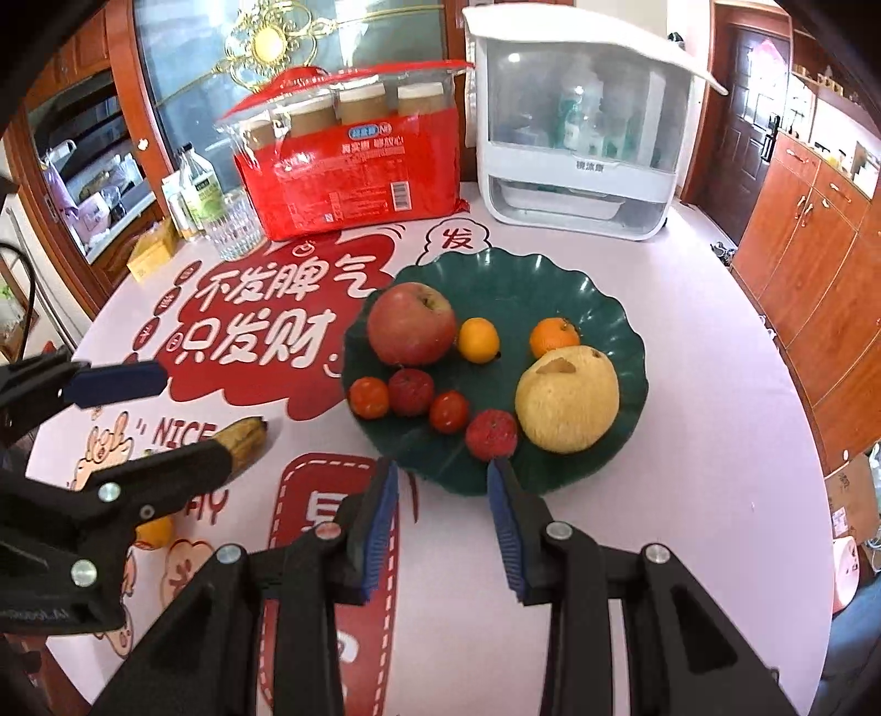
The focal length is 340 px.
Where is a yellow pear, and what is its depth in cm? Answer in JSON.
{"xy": [567, 400], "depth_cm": 18.1}
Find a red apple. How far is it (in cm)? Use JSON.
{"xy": [412, 324], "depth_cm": 22.7}
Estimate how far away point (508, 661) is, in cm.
14.6
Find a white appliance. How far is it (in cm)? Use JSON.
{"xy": [578, 127], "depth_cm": 27.6}
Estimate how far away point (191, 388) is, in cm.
28.1
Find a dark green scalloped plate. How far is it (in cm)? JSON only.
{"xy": [523, 276], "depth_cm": 30.9}
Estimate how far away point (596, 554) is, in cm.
6.8
